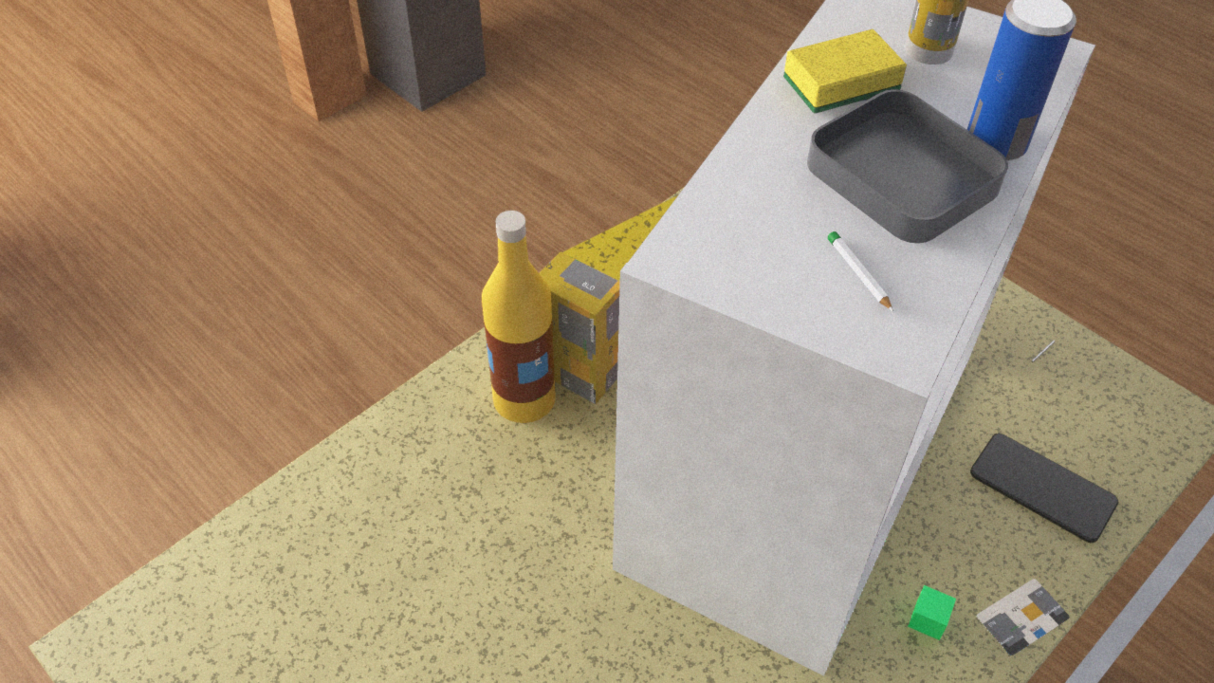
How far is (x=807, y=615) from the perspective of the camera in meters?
1.115

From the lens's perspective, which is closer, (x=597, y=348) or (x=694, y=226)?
(x=694, y=226)

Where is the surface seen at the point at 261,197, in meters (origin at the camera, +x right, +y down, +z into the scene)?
(-0.772, -0.321, 2.577)

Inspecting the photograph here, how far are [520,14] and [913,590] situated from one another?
217.7cm

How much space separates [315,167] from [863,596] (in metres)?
1.817

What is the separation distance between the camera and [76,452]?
84.23 inches

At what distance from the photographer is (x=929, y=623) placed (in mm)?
1197

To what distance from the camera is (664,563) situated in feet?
3.900

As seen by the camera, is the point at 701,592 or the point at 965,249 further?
the point at 701,592

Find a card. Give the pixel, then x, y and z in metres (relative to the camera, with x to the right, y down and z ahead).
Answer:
(1022, 617), at (0.443, 0.293, 1.228)

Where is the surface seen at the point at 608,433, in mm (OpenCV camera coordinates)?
(2, 110, 1375)

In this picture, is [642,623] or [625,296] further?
[642,623]

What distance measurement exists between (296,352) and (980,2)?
2.019 metres

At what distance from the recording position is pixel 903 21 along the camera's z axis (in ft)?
3.622

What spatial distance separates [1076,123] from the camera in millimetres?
2764

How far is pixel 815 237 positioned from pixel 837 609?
373mm

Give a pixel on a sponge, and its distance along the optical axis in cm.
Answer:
(843,70), 100.8 cm

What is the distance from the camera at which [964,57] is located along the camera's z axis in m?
1.069

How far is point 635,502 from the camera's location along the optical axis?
1131mm
